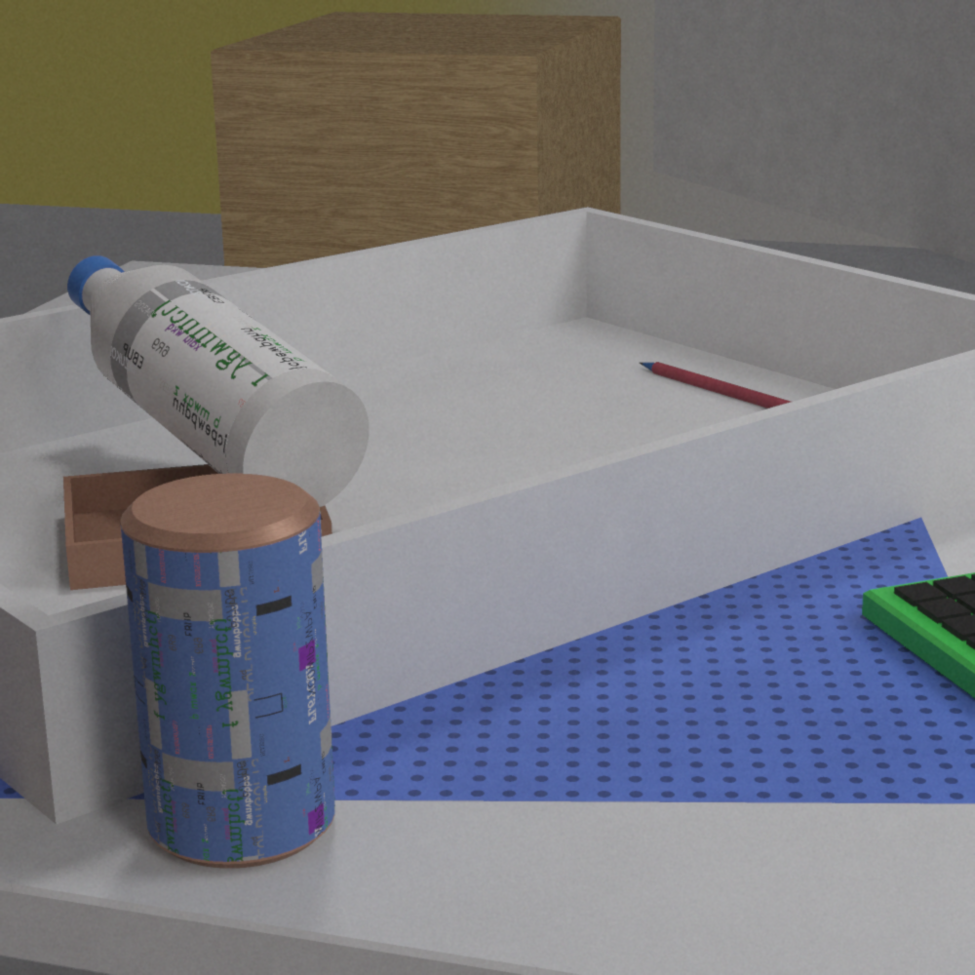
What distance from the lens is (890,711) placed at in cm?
78.0

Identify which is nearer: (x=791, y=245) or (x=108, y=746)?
(x=108, y=746)

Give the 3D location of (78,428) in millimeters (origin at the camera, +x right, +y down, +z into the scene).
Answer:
(-230, -33, 1119)

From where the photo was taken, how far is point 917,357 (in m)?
1.118

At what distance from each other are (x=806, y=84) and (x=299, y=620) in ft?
16.693

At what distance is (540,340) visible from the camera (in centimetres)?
128.6

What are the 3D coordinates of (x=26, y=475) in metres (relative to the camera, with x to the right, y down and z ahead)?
(-0.244, -0.006, 1.057)

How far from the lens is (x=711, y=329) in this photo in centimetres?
124.6

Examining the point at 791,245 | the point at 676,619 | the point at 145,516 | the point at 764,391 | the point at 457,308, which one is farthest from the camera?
the point at 791,245

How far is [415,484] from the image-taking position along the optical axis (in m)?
1.032

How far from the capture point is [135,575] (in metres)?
0.650

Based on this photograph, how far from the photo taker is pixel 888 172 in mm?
5277

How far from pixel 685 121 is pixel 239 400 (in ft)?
17.482

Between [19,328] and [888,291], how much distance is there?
19.03 inches

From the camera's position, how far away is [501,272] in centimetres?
128.3

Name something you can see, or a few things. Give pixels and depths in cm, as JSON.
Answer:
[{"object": "can", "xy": [230, 667], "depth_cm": 64.8}, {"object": "pen", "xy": [715, 385], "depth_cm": 116.7}]

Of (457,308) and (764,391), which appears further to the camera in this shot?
(457,308)

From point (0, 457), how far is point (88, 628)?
414mm
